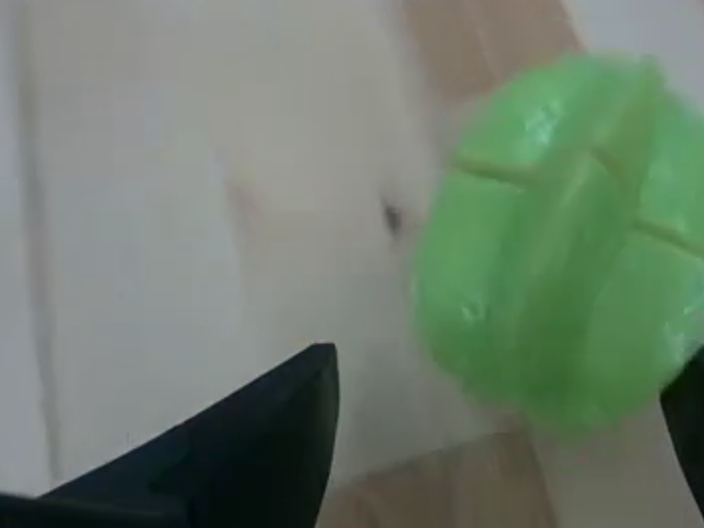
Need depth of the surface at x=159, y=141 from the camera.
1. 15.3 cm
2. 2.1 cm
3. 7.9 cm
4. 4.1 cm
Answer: 1
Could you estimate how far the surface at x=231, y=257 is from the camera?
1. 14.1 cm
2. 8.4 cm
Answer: 1
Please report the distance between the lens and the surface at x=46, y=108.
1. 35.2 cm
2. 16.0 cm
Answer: 2
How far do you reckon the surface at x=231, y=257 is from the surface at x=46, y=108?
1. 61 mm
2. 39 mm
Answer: 1
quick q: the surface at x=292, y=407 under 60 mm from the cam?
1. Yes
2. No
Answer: 2
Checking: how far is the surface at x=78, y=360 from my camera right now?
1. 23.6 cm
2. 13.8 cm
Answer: 2
